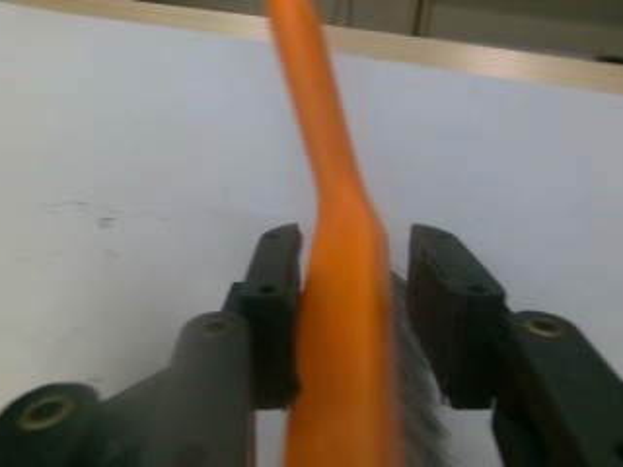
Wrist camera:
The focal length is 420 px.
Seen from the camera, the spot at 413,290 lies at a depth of 94 millimeters.
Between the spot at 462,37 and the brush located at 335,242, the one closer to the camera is the brush located at 335,242.
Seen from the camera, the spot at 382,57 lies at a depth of 386 millimeters.
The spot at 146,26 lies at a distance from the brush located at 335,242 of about 376 millimeters.
